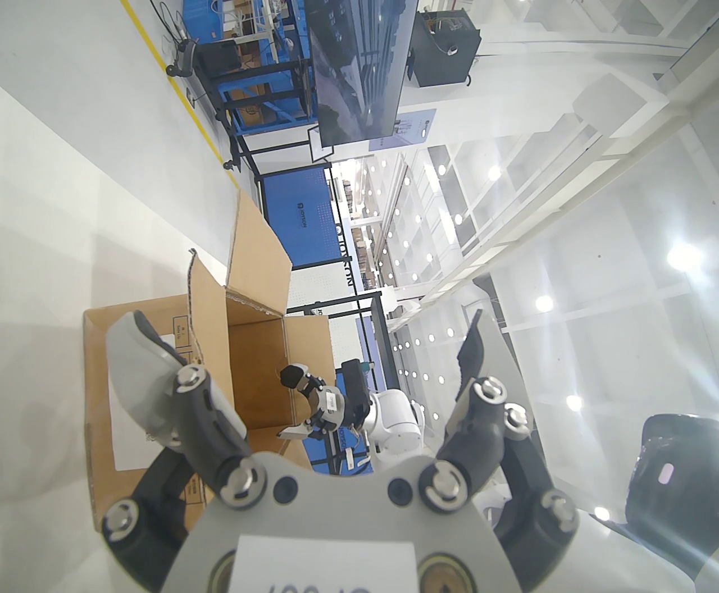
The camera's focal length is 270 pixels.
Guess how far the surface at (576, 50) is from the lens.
about 2.84 m
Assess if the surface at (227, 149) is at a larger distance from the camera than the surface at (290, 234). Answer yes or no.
no
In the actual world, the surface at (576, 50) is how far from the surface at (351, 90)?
about 3.00 m
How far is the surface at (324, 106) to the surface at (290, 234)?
about 1.54 m
